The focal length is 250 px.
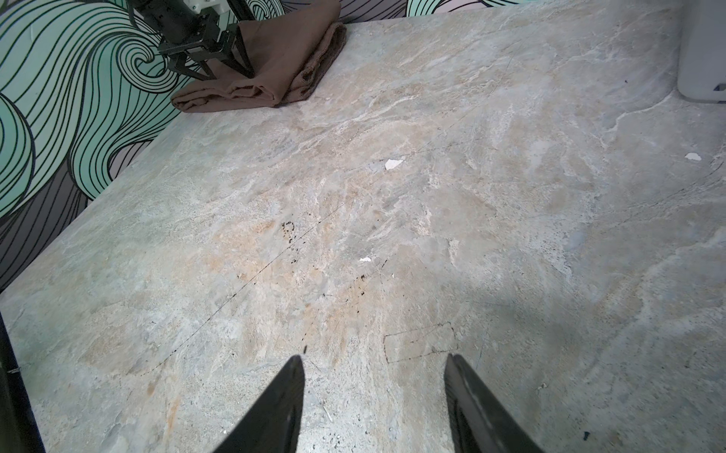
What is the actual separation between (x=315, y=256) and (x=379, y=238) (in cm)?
6.9

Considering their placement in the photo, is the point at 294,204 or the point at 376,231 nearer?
the point at 376,231

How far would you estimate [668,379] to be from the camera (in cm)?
14.5

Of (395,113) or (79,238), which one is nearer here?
(395,113)

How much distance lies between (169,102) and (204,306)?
0.56m

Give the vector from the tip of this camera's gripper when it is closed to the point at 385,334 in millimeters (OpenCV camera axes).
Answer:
(12, 33, 109)

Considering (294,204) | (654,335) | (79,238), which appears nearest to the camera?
(654,335)

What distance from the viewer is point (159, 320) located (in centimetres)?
28.8

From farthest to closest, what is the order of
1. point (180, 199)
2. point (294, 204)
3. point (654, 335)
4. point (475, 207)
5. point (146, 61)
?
point (146, 61) > point (180, 199) > point (294, 204) > point (475, 207) > point (654, 335)

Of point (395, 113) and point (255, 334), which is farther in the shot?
point (395, 113)

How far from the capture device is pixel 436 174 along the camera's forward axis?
267mm

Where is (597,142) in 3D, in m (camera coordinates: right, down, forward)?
(0.202, -0.068, 0.229)

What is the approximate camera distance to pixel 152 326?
28.7cm

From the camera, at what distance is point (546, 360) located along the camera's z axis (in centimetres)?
16.6

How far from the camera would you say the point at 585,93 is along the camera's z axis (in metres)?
0.26

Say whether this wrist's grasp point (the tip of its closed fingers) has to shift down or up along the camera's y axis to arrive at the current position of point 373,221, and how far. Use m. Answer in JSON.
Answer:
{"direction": "up", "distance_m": 0.053}

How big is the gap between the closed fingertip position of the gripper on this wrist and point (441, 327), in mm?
116

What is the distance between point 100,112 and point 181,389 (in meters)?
0.58

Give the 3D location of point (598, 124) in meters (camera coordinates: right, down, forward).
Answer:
(0.211, -0.087, 0.237)

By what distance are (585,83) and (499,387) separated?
292 mm

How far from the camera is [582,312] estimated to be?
0.565 ft

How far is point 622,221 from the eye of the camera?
0.19m

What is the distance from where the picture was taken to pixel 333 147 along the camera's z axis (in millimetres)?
342

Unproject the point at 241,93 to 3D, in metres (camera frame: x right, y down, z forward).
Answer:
(-0.226, -0.210, 0.437)

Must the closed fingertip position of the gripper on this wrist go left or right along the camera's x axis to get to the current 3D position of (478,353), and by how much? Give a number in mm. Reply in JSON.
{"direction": "right", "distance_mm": 75}

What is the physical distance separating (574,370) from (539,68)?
0.30 meters
